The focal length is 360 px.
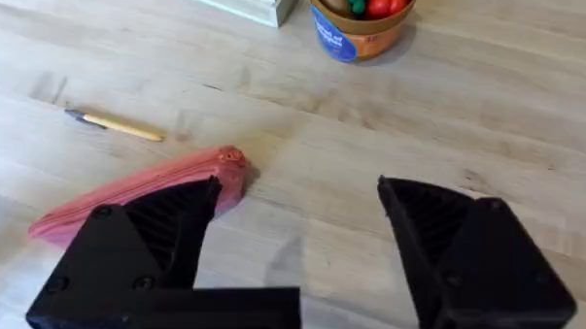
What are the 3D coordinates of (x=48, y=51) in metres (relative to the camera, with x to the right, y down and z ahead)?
(-0.369, -0.170, 0.535)

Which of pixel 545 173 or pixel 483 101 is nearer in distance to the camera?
pixel 545 173

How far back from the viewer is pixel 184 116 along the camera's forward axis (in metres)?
0.49

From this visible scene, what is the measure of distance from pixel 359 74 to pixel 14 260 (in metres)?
0.50

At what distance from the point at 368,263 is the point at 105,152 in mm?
369

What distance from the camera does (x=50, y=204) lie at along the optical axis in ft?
1.50

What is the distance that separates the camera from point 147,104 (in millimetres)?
499

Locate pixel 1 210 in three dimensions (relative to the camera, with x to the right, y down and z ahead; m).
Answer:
(-0.373, 0.058, 0.459)

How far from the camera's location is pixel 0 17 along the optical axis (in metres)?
0.56

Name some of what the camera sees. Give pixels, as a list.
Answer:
- bag [127, 193]

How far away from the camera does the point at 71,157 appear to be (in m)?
0.48

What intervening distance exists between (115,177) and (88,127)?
0.09 meters

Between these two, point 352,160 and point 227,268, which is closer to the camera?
point 227,268

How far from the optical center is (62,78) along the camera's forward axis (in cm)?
51.9

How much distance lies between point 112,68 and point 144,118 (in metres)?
0.10

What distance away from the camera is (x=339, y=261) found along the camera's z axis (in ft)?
1.38

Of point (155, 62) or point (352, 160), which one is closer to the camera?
point (352, 160)

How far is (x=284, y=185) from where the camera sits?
0.45 m
